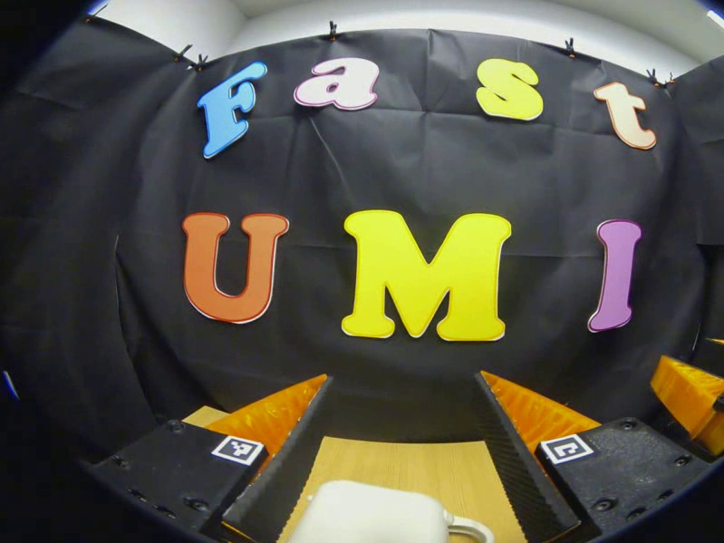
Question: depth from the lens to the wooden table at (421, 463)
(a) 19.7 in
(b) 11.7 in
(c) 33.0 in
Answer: (a)

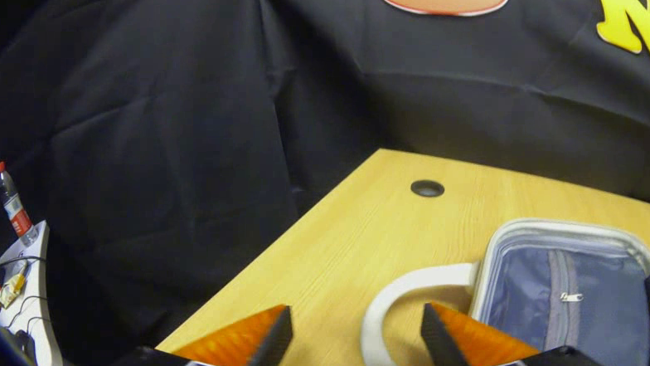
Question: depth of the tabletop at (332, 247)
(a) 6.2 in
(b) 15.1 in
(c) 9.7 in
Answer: (c)

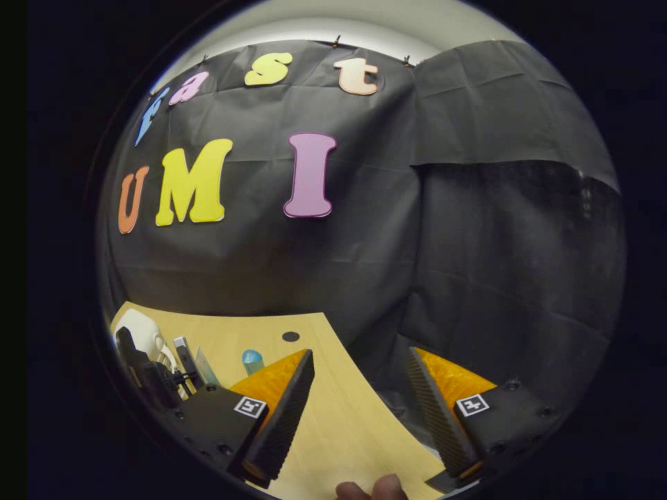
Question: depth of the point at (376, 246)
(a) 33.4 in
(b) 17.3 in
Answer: (a)

